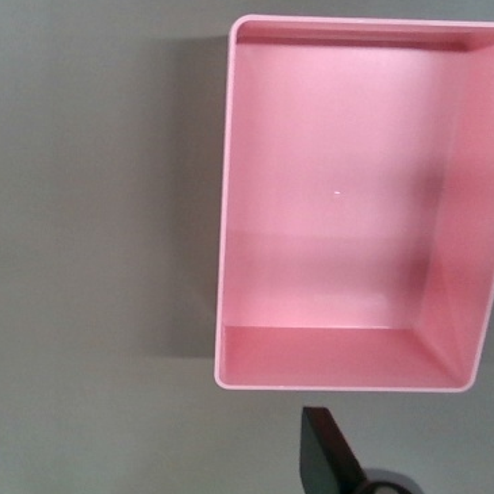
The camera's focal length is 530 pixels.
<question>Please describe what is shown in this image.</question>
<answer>A rectangular container with rounded corners rests on a plain, smooth surface, with a dark gripper part visible at the lower edge of the view.</answer>
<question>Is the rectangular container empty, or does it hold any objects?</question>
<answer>It is empty</answer>
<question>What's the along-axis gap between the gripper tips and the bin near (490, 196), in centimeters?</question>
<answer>29.4 cm</answer>
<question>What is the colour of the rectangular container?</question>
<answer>Pink</answer>
